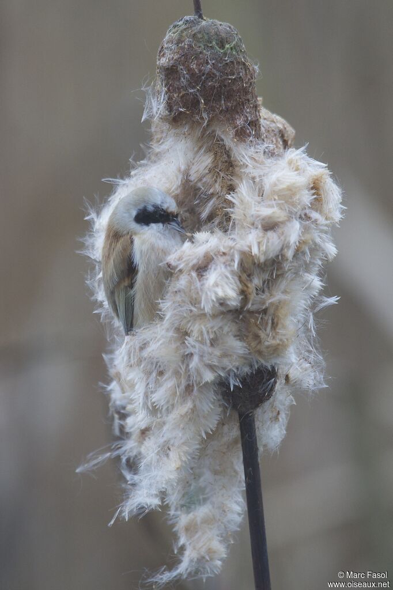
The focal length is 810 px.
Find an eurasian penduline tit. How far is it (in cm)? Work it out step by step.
Position in the image: (139, 253)
Opposite edges: (125, 334), (151, 186)
Apparent span = sqrt((151 - 125)^2 + (334 - 186)^2) = 150 px
True span ≈ 6.9 cm
Distance from the camera = focal length * true span / apparent span = 810 * 6.9 / 150 = 37.3 cm
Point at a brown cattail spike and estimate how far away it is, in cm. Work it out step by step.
Position in the image: (207, 76)
Opposite edges: (172, 25), (249, 137)
Apparent span = sqrt((249 - 172)^2 + (137 - 25)^2) = 136 px
True span ≈ 5.9 cm
Distance from the camera = focal length * true span / apparent span = 810 * 5.9 / 136 = 35.1 cm
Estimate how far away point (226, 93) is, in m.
0.35
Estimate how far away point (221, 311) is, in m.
0.34
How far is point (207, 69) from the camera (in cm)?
34.7
